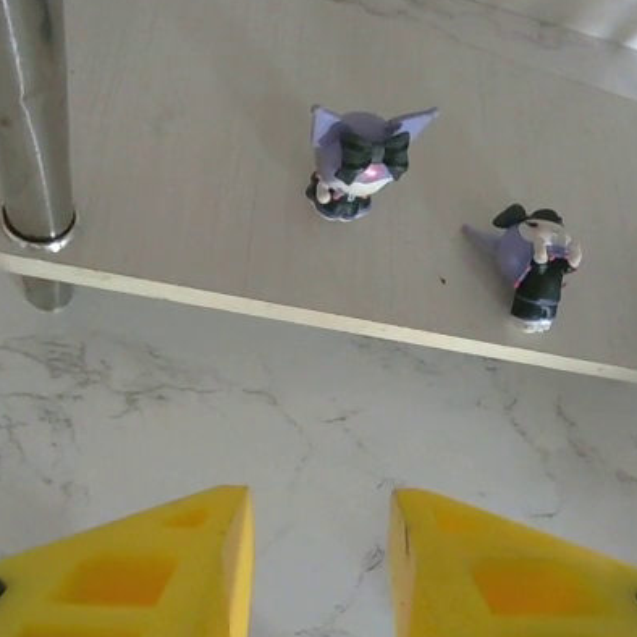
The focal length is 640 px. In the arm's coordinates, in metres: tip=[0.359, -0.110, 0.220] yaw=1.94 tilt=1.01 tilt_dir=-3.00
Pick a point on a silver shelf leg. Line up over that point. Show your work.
Silver shelf leg: pixel (29, 101)
Where the gripper would land: (162, 588)
Gap right in the picture: about -0.070 m
Gap up in the picture: about 0.121 m
Picture right, in the arm's axes = (cos(yaw), sin(yaw)) = (cos(1.94), sin(1.94)) = (-0.361, 0.933)
Picture up, in the arm's axes = (-sin(yaw), cos(yaw)) = (-0.933, -0.361)
Move = gap right * picture right + gap up * picture up = -0.070 * (-0.361, 0.933) + 0.121 * (-0.933, -0.361) = (-0.088, -0.109) m
Goal = tip + move = (0.359, -0.110) + (-0.088, -0.109) = (0.271, -0.219) m
Length of the move = sqrt((-0.088)^2 + (-0.109)^2) = 0.140 m
Lined up already (within 0.02 m)? 0.140 >= 0.02, so no
